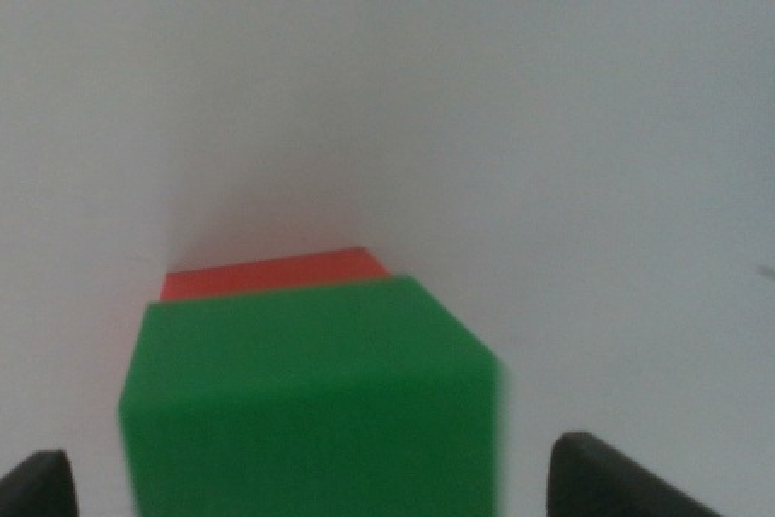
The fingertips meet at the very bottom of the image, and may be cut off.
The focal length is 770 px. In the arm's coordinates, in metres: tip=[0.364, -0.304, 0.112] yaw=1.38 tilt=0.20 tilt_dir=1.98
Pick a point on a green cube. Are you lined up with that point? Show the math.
Green cube: pixel (311, 393)
Going straight down, the gripper lands at: (311, 488)
Error right in the picture ≈ 0.001 m
Error up in the picture ≈ 0.015 m
Picture right, in the arm's axes = (cos(yaw), sin(yaw)) = (cos(1.38), sin(1.38)) = (0.190, 0.982)
Picture up, in the arm's axes = (-sin(yaw), cos(yaw)) = (-0.982, 0.190)
Move = error right * picture right + error up * picture up = 0.001 * (0.190, 0.982) + 0.015 * (-0.982, 0.190) = (-0.015, 0.004) m
Goal = tip + move = (0.364, -0.304) + (-0.015, 0.004) = (0.349, -0.300) m
Distance to move = sqrt((-0.015)^2 + 0.004^2) = 0.016 m
Lined up (within 0.02 m)? 0.016 < 0.02, so yes
